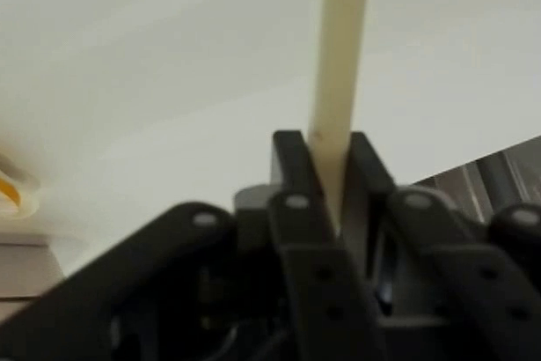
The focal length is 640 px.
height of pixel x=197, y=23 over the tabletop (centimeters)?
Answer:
0.0
